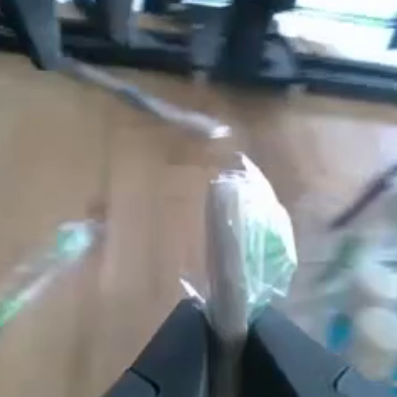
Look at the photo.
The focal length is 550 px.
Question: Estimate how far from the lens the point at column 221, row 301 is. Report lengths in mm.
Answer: Approx. 93 mm.

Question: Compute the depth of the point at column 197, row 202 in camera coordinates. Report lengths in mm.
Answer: Approx. 421 mm.

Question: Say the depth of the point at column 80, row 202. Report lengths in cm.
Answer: Approx. 39.5 cm.

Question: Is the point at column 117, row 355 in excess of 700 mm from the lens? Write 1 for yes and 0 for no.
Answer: 0

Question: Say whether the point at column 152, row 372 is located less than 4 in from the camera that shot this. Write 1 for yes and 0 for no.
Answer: 1

